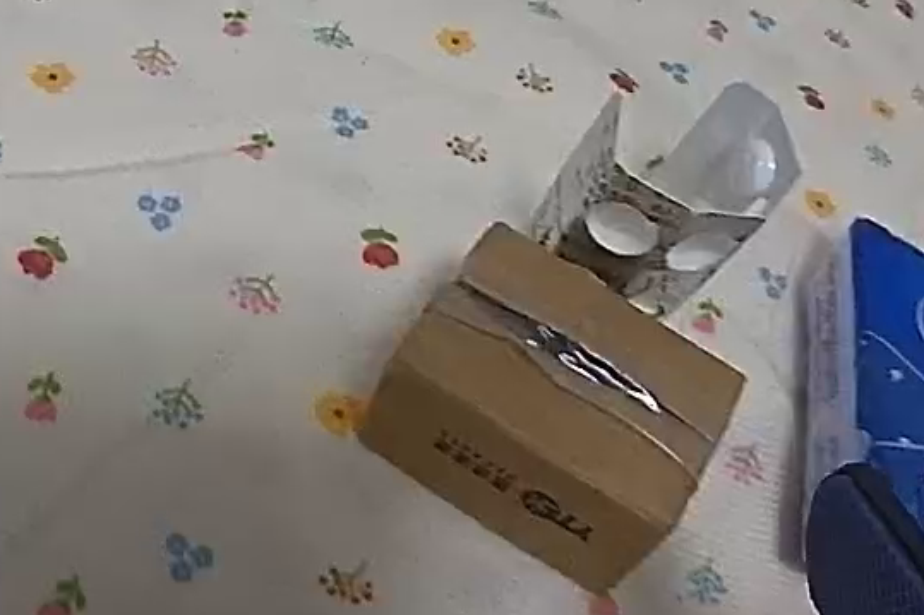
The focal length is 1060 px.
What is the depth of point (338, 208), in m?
0.182
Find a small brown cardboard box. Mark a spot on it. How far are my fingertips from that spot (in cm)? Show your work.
Where the fingertips would meet: at (383, 461), depth ≈ 13.1 cm
Small brown cardboard box: at (534, 400), depth ≈ 13.7 cm
Forward = object depth − fingertip depth = 13.7 − 13.1 = 0.6 cm
Right of the fingertips ≈ 2.0 cm
Down from the fingertips ≈ -0.7 cm
Straight-line distance = √(forward² + right² + down²) = √(0.6² + 2.0² + (-0.7)²) = 2.2 cm
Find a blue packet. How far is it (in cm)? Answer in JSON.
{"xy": [914, 345], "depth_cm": 17.3}
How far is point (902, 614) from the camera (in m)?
0.086
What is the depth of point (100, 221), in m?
0.167
